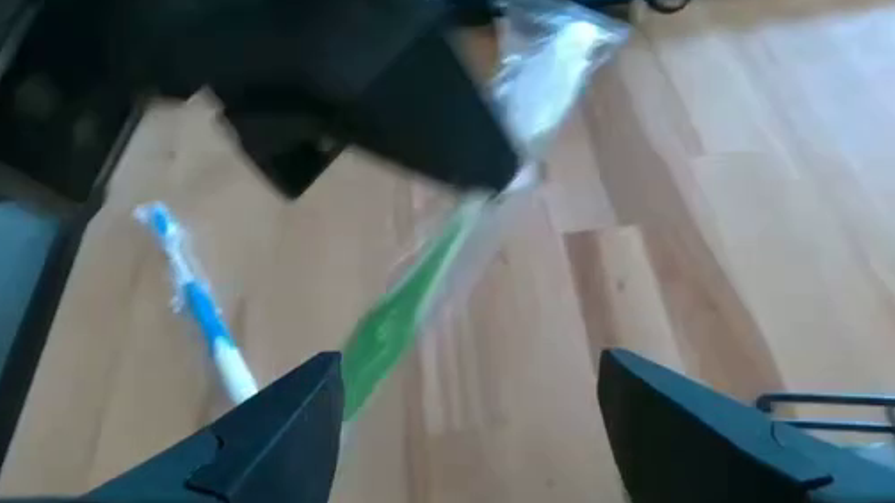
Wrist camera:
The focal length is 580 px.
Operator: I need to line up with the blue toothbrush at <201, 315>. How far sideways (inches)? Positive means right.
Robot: -5.5
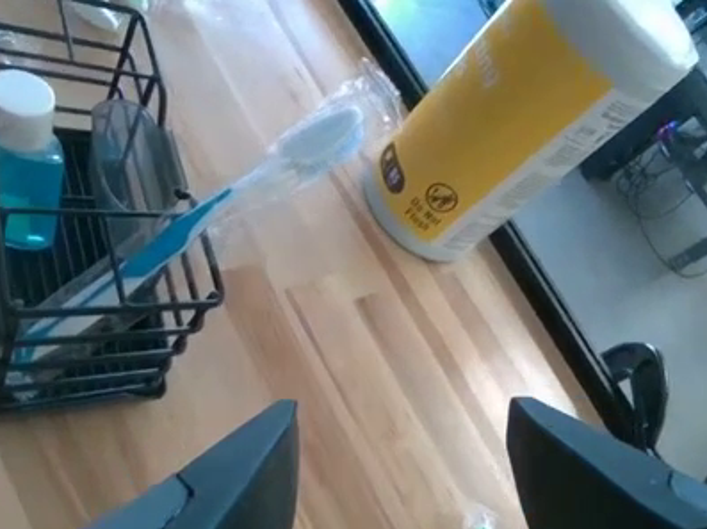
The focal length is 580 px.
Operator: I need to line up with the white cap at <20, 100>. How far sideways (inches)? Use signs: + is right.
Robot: -5.3
